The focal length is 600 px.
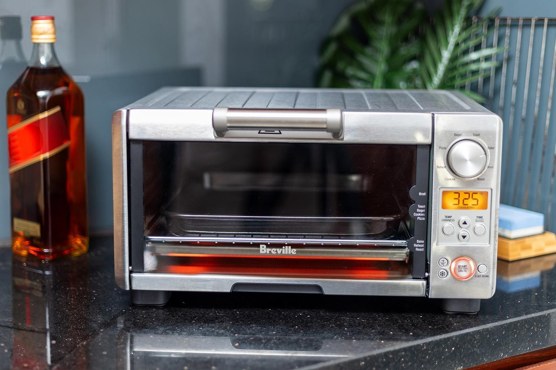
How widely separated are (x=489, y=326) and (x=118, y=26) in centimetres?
86

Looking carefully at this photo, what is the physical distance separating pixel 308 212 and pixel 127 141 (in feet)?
0.83

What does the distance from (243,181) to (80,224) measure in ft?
1.18

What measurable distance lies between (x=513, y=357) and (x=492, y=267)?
158 millimetres

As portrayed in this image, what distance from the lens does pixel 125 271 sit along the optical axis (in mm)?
789

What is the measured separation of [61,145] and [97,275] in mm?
230

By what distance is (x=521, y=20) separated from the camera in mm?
1105

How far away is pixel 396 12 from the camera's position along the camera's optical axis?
132 centimetres

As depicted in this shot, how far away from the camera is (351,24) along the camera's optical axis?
1.38 metres

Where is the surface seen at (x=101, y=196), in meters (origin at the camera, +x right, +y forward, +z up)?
(-0.36, 1.21, -0.02)

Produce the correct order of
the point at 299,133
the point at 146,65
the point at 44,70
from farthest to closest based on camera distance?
the point at 146,65 → the point at 44,70 → the point at 299,133

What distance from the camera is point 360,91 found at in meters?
1.01

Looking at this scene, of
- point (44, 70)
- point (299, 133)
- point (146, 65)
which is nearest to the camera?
point (299, 133)

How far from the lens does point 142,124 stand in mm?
750

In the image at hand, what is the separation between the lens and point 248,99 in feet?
2.90

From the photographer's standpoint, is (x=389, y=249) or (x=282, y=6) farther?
(x=282, y=6)

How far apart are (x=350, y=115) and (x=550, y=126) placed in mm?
538

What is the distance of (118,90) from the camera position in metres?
1.19

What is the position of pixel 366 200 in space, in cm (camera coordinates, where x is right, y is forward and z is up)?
(12, 80, -2)

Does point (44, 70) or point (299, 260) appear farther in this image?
point (44, 70)

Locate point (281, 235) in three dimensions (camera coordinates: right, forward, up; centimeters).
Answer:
(0, 80, -7)

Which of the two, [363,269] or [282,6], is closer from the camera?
[363,269]

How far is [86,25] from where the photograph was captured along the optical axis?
114cm
